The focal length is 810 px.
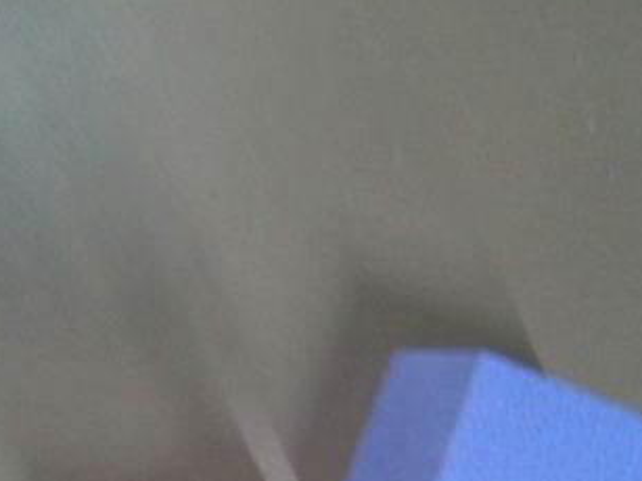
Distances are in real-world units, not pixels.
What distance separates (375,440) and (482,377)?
0.051 m

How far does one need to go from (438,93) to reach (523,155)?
34 mm

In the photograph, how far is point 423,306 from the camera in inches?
10.08

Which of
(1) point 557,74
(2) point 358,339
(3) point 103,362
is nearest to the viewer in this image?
(3) point 103,362

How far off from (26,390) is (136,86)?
95mm

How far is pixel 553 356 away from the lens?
265mm

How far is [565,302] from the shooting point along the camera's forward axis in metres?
0.268

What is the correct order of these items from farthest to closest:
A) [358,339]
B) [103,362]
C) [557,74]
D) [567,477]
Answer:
[557,74]
[358,339]
[103,362]
[567,477]

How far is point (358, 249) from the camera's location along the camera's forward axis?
0.831 feet

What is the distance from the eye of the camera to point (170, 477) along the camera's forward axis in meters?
0.229

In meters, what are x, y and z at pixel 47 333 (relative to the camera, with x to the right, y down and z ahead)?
(-0.079, 0.026, 0.225)

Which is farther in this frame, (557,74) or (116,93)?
(557,74)

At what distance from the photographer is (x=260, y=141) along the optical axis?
0.821ft

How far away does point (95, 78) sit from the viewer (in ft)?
0.787

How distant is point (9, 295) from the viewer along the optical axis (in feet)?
0.735

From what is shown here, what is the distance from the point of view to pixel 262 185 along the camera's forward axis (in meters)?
0.248

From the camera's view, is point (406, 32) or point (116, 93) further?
point (406, 32)

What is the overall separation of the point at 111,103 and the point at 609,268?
0.163 m

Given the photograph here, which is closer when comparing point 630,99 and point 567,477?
point 567,477

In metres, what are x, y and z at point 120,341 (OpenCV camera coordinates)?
(-0.059, 0.029, 0.231)

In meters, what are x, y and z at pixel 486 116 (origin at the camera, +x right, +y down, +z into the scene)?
(0.050, -0.037, 0.270)

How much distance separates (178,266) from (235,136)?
0.140 feet

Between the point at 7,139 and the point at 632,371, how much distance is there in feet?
0.676
